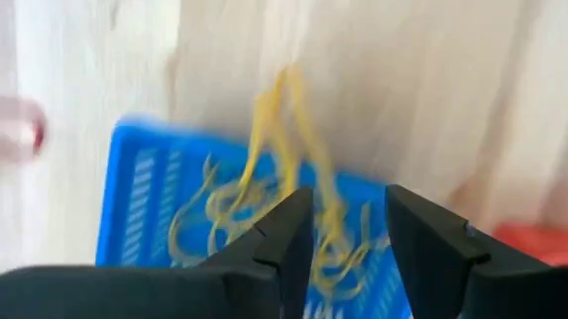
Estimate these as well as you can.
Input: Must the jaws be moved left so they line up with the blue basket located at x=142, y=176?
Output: yes
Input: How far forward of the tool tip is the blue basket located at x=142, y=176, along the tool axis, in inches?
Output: 1.9 in
